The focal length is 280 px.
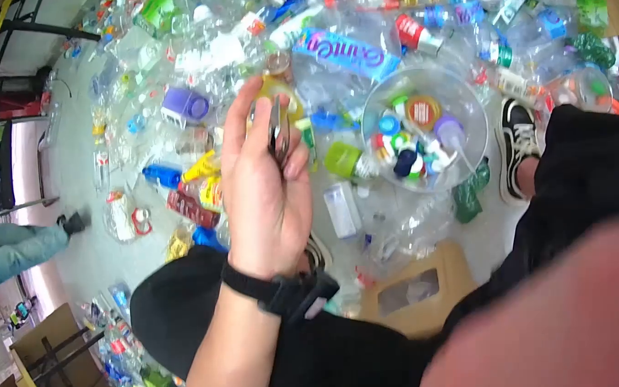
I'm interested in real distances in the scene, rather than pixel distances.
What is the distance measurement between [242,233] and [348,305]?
60.7cm

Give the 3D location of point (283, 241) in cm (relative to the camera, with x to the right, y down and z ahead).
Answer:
(-2.1, 3.7, 21.9)

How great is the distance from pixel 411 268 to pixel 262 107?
0.574 m

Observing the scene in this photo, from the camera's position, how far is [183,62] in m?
0.621

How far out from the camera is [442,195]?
597 mm

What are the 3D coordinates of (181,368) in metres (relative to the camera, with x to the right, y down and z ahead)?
(-0.135, 0.164, 0.216)

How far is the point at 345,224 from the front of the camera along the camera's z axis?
0.680 m

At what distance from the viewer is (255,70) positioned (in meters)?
0.611

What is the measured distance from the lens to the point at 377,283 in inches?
26.86

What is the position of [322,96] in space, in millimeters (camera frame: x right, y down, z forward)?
(27, -245, 677)

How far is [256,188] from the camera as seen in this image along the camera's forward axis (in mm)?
206

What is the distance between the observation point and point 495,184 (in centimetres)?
58.9

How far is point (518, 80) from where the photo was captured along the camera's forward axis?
47.9 cm

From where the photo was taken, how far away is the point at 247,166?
0.687 ft
